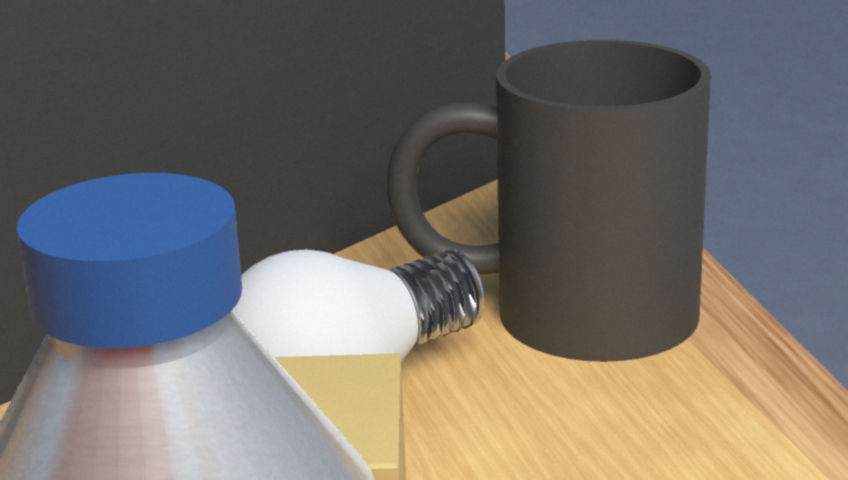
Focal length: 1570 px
From the lens, the mug at (584, 195) is about 19 inches away.
Weighing the surface at (513, 39) against the surface at (382, 217) for camera distance, the nearer is the surface at (382, 217).
The z-distance from the camera to the surface at (466, 301) is 19 inches.
The 3D distance between the surface at (466, 301) and the mug at (584, 195) comes to 2 inches.
The surface at (302, 60) is at a depth of 22 inches.
The camera sees the surface at (161, 271) at a depth of 8 inches.
The estimated depth of the surface at (741, 266) from the camera is 100 inches.
The camera depth at the surface at (200, 21) is 20 inches.
